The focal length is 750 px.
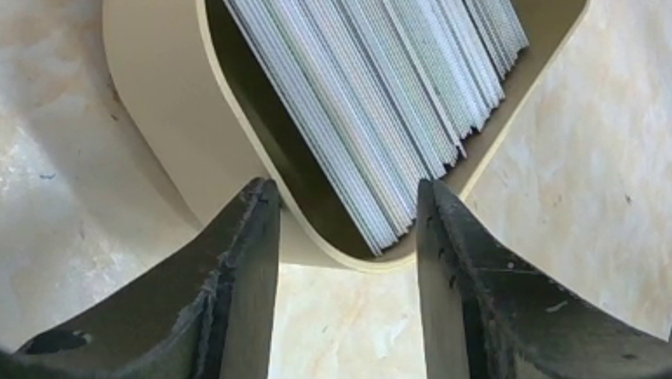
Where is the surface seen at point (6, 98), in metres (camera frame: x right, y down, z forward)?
(-0.068, -0.019, 0.155)

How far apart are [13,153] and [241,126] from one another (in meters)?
0.050

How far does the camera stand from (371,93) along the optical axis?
17.5 centimetres

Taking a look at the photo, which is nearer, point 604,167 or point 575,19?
point 575,19

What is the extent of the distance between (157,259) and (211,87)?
5.6 centimetres

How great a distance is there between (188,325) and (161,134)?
8.9 centimetres

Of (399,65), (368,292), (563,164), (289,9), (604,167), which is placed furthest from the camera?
(604,167)

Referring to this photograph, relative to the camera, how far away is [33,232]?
0.525 feet

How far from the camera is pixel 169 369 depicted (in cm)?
6.5

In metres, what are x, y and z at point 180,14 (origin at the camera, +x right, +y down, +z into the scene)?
(-0.030, -0.034, 0.142)

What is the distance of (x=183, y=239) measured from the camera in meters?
0.188

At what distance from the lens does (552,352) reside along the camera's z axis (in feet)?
0.232

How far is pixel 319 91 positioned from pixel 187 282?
0.079 meters

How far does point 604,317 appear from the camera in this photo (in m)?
0.084

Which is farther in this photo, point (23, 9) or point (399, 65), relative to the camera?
point (399, 65)

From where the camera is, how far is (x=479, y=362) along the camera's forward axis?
8.0 cm

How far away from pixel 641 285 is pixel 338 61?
289 millimetres

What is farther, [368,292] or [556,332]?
[368,292]

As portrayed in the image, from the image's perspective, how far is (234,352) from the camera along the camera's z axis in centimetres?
9.1

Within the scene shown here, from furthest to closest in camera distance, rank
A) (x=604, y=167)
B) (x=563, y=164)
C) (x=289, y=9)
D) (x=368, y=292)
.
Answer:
(x=604, y=167) > (x=563, y=164) > (x=368, y=292) > (x=289, y=9)

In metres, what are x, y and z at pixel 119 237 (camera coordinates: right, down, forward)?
(-0.049, 0.010, 0.175)

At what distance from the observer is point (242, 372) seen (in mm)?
98

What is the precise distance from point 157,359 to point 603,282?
0.329 m
